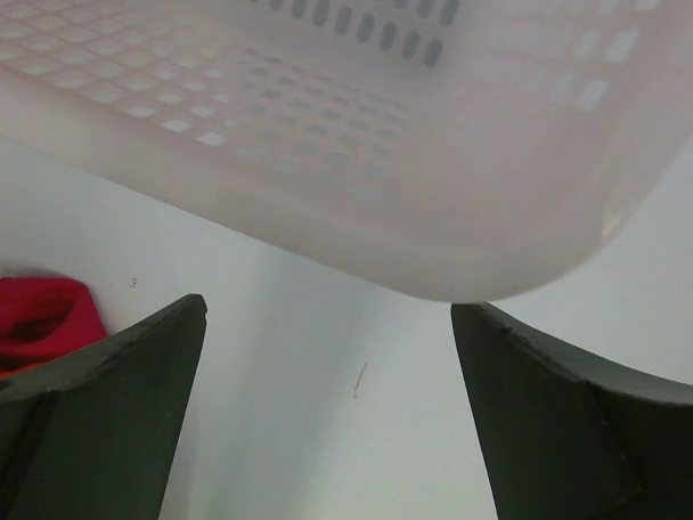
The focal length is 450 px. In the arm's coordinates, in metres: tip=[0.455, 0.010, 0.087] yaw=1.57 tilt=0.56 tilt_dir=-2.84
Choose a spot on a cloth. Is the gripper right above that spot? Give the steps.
Cloth: at (23, 323)
Spot straight below the gripper: (355, 236)
Error right in the picture ≈ -0.188 m
Error up in the picture ≈ -0.057 m
Picture right, in the arm's axes = (cos(yaw), sin(yaw)) = (cos(1.57), sin(1.57)) = (0.001, 1.000)
Picture up, in the arm's axes = (-sin(yaw), cos(yaw)) = (-1.000, 0.001)
Move = error right · picture right + error up · picture up = -0.188 · (0.001, 1.000) + (-0.057) · (-1.000, 0.001) = (0.057, -0.188) m
Goal = tip + move = (0.455, 0.010) + (0.057, -0.188) = (0.512, -0.178) m
Distance to move = √(0.057² + (-0.188)²) = 0.196 m
Lined up (within 0.02 m)? 0.196 ≥ 0.02, so no
